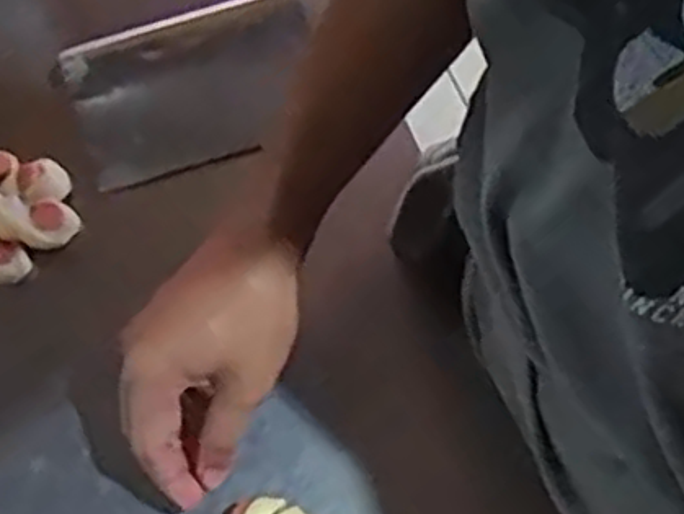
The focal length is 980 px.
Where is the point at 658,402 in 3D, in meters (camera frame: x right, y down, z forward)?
(0.115, 0.053, 0.349)

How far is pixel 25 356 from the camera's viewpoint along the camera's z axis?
57.1 cm

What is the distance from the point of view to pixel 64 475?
1.778 feet

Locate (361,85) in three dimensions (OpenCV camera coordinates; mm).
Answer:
(9, -80, 455)

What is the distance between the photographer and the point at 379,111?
0.47 metres

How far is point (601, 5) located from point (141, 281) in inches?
14.10

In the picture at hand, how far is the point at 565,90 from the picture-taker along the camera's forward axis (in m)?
0.35

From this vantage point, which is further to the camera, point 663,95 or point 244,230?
point 244,230

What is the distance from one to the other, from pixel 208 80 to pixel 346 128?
0.17m

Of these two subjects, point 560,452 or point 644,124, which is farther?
point 560,452

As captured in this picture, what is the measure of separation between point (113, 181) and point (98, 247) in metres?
0.04

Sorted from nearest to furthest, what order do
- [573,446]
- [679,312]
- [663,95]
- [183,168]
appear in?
[663,95], [679,312], [573,446], [183,168]

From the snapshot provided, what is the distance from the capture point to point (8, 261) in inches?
22.57

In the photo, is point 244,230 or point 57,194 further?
point 57,194

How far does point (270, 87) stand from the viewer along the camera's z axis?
59.8cm

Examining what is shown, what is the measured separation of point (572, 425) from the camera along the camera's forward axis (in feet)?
1.41

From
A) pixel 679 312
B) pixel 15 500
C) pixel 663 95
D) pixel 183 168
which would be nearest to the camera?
pixel 663 95

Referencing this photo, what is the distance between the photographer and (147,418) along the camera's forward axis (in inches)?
18.22

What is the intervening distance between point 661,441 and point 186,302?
0.731 feet

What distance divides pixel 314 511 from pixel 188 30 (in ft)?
0.98

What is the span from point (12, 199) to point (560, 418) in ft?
1.10

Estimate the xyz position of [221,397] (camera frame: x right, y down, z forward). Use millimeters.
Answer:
(-57, 66, 464)

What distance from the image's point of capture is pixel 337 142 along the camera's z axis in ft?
1.52
